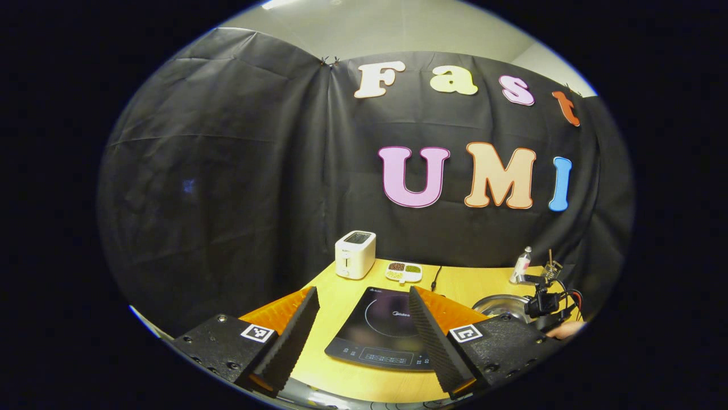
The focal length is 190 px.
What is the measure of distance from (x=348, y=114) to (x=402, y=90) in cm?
31.3

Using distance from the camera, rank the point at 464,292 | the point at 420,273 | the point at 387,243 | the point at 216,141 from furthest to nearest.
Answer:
the point at 387,243, the point at 420,273, the point at 464,292, the point at 216,141

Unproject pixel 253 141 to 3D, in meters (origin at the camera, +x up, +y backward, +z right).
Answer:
(0.280, -0.544, -0.416)

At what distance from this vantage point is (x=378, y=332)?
0.368 metres

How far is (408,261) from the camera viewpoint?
2.703ft

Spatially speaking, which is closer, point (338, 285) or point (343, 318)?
point (343, 318)

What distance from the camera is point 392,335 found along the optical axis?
350mm

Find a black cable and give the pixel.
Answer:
(434, 285)

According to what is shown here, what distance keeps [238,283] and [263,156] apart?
0.567m

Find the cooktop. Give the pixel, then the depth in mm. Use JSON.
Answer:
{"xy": [387, 333], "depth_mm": 362}

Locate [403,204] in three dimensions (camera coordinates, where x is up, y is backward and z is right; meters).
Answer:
(0.019, -0.795, 0.172)

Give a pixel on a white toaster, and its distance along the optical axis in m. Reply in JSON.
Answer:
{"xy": [355, 254], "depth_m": 0.626}

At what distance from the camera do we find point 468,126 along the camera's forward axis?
24.93 inches

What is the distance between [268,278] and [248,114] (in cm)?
76.3

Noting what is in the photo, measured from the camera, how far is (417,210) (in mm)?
778

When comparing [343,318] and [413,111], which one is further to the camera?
[413,111]

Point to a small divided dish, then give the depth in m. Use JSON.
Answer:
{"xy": [404, 271], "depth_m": 0.699}

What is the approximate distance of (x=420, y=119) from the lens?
2.316ft

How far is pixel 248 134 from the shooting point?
51.5 cm

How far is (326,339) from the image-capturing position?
345 millimetres

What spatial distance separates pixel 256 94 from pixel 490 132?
3.256 ft
